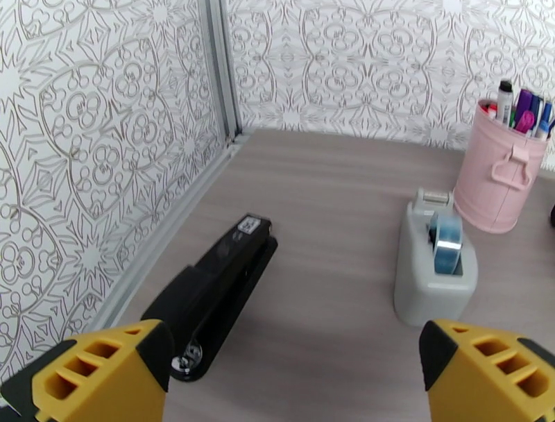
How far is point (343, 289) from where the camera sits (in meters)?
0.228

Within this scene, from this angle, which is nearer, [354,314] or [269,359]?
[269,359]

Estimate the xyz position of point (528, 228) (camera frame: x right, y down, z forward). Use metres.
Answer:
(0.295, 0.028, 0.256)

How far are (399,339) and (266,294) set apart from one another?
11.1 centimetres

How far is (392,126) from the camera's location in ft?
1.393

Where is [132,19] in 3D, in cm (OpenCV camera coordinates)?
(-18.1, -21.9, 25.1)

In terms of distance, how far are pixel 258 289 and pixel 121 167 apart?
0.709ft

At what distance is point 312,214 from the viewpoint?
301mm

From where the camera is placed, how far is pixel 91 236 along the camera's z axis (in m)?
0.263

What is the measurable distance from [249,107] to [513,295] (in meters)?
0.465

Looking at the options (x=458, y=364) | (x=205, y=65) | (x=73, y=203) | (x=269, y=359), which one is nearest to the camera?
(x=458, y=364)

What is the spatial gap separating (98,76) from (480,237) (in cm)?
43.9

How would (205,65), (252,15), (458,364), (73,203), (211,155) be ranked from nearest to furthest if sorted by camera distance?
(458,364)
(73,203)
(252,15)
(205,65)
(211,155)

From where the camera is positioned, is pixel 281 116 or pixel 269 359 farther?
pixel 281 116

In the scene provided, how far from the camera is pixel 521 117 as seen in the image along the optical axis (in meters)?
0.197

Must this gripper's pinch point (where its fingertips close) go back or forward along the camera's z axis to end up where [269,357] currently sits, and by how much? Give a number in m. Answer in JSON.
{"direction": "forward", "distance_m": 0.096}

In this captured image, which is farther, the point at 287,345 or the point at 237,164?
the point at 237,164

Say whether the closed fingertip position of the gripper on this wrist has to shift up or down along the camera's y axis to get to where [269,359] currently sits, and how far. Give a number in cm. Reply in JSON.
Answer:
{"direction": "down", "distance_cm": 6.0}

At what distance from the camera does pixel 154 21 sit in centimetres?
28.4

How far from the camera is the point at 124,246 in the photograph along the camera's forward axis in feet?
1.017

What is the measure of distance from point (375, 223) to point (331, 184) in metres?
0.078

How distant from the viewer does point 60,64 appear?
182 millimetres

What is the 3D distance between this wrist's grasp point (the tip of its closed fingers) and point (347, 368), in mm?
114

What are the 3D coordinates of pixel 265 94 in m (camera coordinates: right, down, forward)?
(-0.033, -0.181, 0.454)

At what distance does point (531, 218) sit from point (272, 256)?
1.075 feet

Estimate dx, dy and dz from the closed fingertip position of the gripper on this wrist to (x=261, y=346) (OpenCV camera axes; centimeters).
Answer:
(-2.0, 5.4, 10.3)

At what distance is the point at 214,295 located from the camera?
0.183 meters
